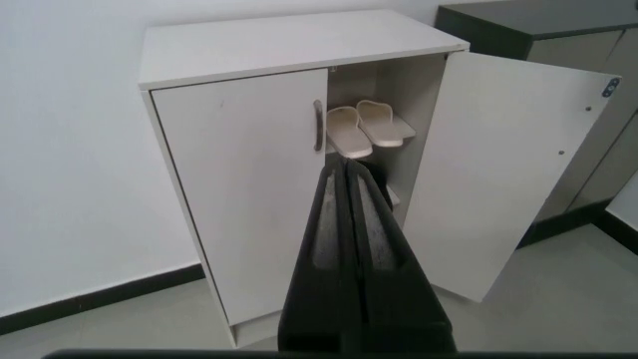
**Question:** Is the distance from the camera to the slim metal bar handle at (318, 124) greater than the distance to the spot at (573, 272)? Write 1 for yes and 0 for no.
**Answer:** 0

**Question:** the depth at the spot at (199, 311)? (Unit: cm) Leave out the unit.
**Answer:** 104.4

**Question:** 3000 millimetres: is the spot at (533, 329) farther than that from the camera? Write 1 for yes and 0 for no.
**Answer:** 0

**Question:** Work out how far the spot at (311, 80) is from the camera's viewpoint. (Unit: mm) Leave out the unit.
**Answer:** 505

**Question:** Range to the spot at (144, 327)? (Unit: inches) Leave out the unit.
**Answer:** 39.5

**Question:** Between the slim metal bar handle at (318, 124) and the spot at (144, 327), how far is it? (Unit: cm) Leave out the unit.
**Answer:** 88.7

